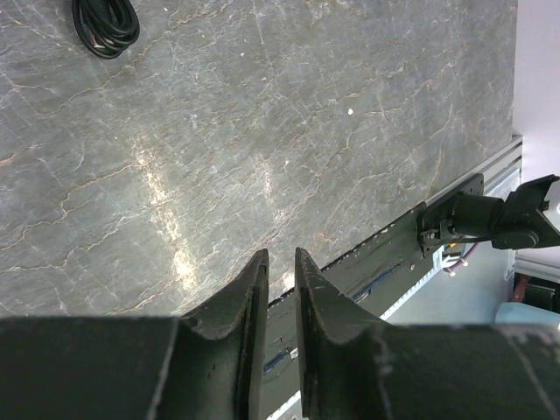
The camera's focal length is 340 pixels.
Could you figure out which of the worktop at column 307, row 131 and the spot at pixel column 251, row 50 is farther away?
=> The worktop at column 307, row 131 is deeper.
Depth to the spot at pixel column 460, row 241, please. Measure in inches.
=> The spot at pixel column 460, row 241 sits about 19.9 inches away.
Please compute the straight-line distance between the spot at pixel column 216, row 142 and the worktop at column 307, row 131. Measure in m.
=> Approximately 0.096 meters.
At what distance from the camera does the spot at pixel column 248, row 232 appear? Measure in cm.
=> The spot at pixel column 248, row 232 sits about 29.9 centimeters away.
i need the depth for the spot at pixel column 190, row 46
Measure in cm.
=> Depth: 24.1 centimeters.
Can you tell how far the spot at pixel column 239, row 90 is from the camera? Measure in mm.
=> I'd estimate 271 millimeters.
